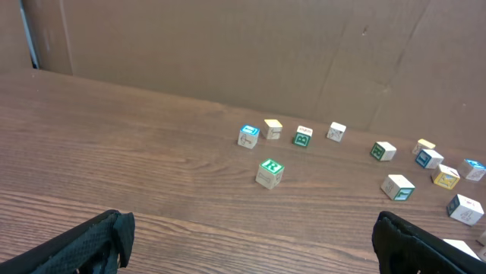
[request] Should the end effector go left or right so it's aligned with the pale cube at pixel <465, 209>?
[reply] right
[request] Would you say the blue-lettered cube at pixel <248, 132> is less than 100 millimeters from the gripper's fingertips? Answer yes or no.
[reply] no
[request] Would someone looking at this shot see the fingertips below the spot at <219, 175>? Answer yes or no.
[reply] yes
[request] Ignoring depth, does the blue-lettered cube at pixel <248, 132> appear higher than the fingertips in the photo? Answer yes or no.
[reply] yes
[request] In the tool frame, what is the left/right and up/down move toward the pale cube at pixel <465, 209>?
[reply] right: 337 millimeters; down: 189 millimeters
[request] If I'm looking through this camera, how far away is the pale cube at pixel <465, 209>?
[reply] 371 millimeters
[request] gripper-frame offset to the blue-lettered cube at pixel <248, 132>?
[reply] right: 9 millimeters; down: 116 millimeters; forward: 338 millimeters
